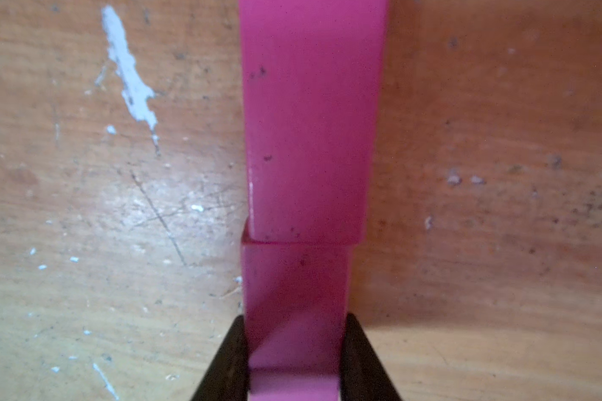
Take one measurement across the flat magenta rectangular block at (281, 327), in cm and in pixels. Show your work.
Actual size ≈ 2.8 cm
Edge pixels: (244, 325), (343, 331)
Size in the image = √((343 − 244)² + (331 − 325)²) = 99 px
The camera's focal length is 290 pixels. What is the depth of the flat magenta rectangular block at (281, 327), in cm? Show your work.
Distance from the camera = focal length × actual size / size in the image = 290 × 2.8 / 99 = 8.2 cm
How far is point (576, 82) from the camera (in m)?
0.07
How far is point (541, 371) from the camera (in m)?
0.10
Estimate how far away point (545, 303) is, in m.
0.09
